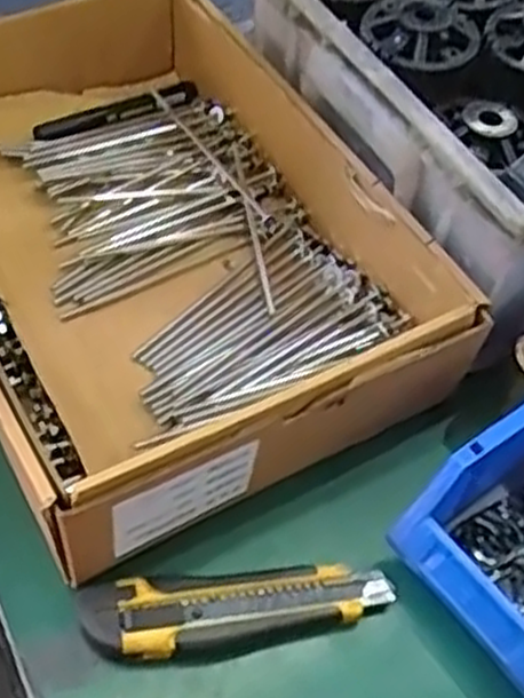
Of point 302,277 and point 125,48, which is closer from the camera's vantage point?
point 302,277

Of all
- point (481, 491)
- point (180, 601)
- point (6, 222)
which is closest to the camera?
point (180, 601)

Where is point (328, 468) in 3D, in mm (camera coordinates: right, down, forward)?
(39, 69, 536)

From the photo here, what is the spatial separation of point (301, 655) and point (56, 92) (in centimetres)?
43.5

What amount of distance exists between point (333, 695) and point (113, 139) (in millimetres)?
391

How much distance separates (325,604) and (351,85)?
30.5 cm

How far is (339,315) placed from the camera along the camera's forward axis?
56.4cm

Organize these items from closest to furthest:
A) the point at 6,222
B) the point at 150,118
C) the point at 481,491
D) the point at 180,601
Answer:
the point at 180,601 < the point at 481,491 < the point at 6,222 < the point at 150,118

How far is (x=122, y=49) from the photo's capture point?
0.676 meters

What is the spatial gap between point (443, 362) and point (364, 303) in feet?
0.266

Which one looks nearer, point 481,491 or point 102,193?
point 481,491

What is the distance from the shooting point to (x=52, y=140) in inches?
24.47

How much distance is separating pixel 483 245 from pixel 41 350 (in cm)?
26.0

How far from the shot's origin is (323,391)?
0.463 metres

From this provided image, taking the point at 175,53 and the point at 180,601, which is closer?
the point at 180,601

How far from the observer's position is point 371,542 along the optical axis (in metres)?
0.531

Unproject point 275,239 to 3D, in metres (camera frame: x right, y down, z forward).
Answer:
(0.009, -0.074, 0.605)

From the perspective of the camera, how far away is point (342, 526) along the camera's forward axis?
531 millimetres

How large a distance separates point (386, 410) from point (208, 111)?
0.281 metres

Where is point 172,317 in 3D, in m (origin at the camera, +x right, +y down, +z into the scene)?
(-0.055, -0.020, 0.550)

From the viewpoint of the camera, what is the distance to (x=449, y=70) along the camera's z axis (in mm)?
549

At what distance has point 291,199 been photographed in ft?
2.064

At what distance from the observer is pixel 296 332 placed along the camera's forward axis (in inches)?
21.74
